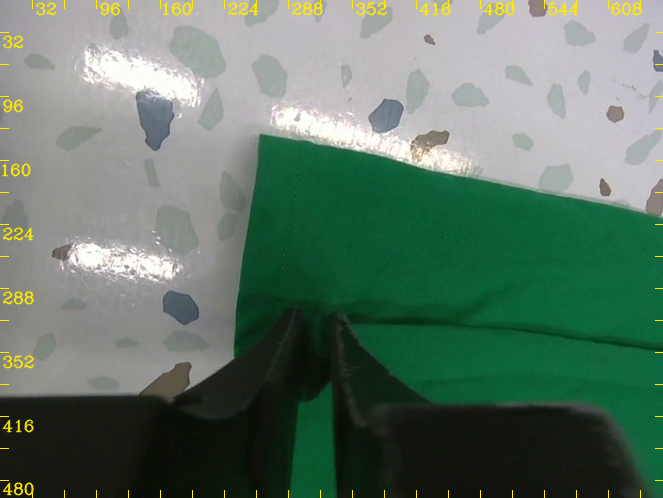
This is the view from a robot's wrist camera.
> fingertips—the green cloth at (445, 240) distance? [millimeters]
69 millimeters, roughly.
